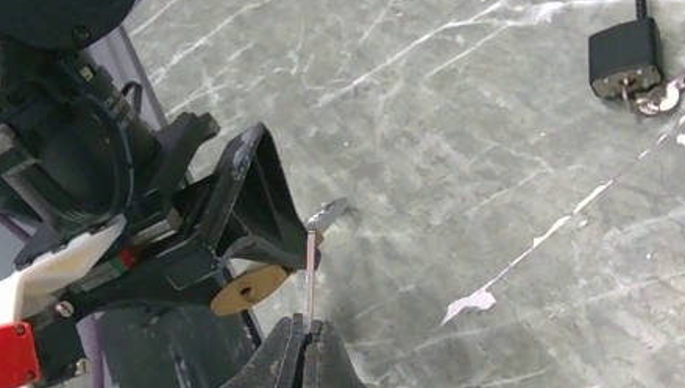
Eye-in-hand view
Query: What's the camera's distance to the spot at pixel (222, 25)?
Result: approximately 60.4 centimeters
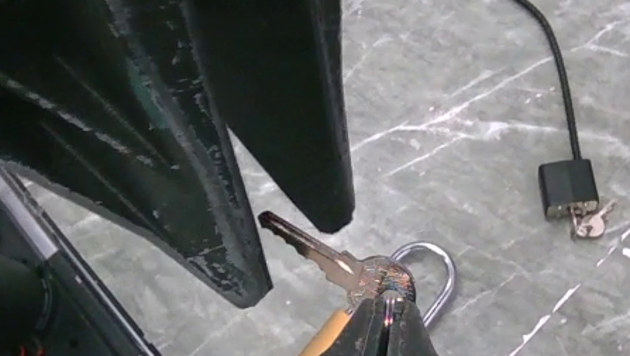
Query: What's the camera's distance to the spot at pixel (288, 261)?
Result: approximately 40.7 centimeters
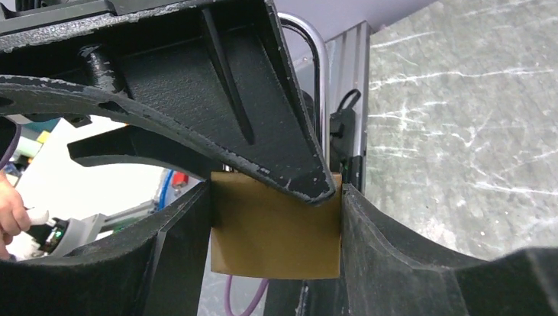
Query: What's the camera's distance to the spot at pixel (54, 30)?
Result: approximately 9.9 centimeters
